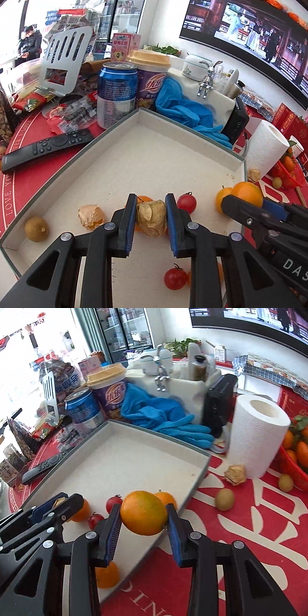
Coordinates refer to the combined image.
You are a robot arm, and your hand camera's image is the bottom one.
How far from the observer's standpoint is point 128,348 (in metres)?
1.612

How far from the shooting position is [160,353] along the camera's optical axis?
0.189 metres

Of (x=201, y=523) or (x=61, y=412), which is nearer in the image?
(x=201, y=523)

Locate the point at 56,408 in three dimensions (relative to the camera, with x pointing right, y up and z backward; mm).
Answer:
(-210, 122, -252)

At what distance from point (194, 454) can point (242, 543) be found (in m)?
0.142

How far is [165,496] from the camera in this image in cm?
15.0

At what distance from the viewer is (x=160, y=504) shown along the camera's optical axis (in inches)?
4.10

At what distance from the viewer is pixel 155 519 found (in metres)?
0.096

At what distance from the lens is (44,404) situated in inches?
14.38

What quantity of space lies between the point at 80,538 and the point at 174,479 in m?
0.152

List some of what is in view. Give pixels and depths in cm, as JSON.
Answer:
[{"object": "husked groundcherry", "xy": [236, 475], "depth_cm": 16.9}, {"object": "paper towel roll", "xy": [257, 436], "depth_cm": 13.6}, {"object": "orange", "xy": [143, 513], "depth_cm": 9.5}]

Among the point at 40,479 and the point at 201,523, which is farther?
the point at 40,479

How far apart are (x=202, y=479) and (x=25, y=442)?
1.560 ft

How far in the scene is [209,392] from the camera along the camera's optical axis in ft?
0.643

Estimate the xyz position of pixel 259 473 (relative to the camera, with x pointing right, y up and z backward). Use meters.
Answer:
(0.156, -0.014, -0.173)

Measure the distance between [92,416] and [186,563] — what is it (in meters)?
0.263

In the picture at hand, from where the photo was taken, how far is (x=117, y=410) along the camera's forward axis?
0.910 ft

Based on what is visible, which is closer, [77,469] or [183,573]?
[183,573]
